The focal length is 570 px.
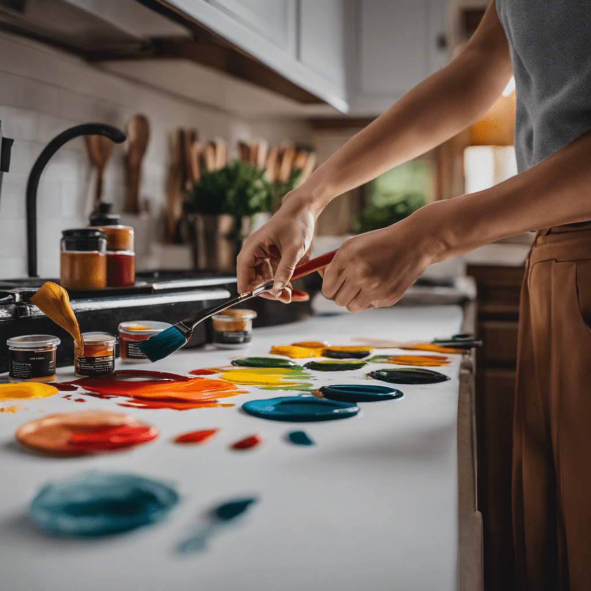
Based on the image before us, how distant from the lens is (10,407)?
0.63 m

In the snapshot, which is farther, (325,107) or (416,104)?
(325,107)

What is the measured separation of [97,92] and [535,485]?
1324mm

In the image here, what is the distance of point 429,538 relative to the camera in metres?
0.34

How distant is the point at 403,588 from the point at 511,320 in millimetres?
2288

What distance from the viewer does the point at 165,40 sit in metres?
1.34

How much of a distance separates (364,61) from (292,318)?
4.01 ft

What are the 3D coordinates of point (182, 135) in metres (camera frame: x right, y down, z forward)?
(-0.36, -0.50, 1.79)

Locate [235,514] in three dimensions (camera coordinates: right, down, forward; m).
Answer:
(-0.04, 0.14, 0.37)

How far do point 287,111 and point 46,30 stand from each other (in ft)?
3.48

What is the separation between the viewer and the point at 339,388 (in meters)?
0.70

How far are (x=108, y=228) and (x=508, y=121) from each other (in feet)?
8.59

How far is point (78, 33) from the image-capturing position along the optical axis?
124cm

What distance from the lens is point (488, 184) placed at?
3.03m

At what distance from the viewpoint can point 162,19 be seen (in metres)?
1.19

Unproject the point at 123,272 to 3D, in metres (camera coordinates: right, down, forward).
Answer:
(-0.30, -0.04, 1.00)

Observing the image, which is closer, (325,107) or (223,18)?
(223,18)

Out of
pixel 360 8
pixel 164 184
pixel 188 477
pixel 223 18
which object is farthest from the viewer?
pixel 360 8

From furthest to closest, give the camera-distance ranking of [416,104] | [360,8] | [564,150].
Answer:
[360,8] > [416,104] > [564,150]

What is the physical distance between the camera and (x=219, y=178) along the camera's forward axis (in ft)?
5.49

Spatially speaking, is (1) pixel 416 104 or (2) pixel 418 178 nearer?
(1) pixel 416 104

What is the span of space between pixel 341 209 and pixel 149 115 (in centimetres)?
111

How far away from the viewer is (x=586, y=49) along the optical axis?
709 mm
